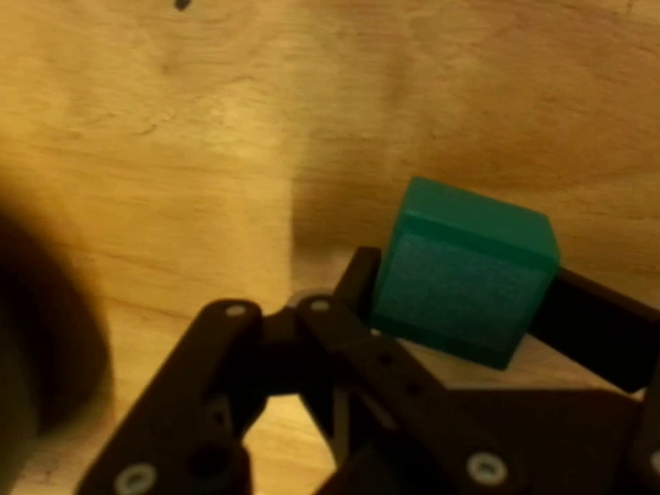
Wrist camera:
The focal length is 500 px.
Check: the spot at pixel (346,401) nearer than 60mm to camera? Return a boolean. false
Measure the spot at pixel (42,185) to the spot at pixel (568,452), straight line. 199mm
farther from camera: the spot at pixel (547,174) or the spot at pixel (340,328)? the spot at pixel (547,174)
